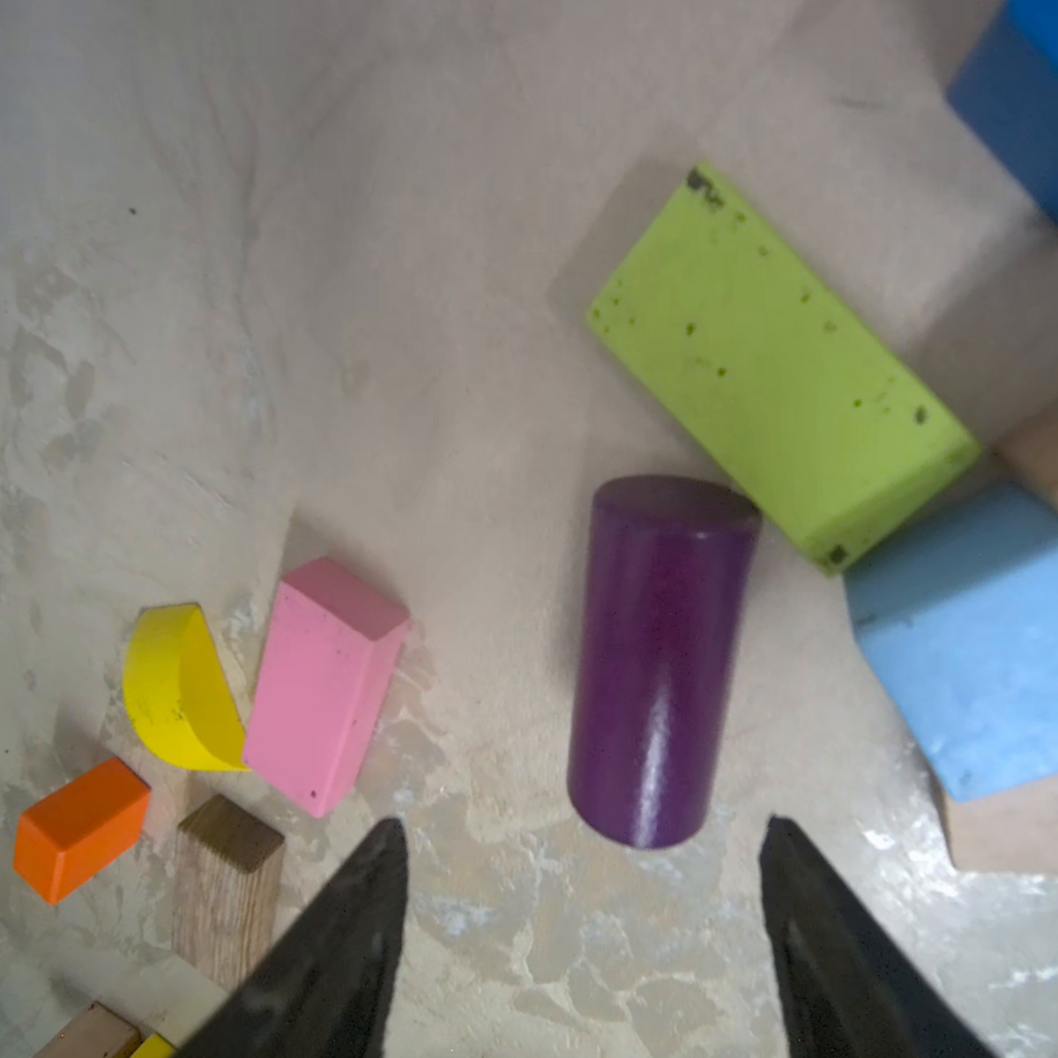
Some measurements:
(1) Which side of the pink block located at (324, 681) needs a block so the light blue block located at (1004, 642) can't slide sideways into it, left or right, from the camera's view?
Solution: right
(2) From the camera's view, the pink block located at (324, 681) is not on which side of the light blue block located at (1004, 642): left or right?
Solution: right
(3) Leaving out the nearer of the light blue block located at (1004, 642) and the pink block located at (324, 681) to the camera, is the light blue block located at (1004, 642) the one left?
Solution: no
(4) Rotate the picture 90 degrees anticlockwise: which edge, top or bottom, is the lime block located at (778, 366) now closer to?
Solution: top
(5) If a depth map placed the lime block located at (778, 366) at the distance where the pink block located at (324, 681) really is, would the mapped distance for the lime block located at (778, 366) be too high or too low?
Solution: too high
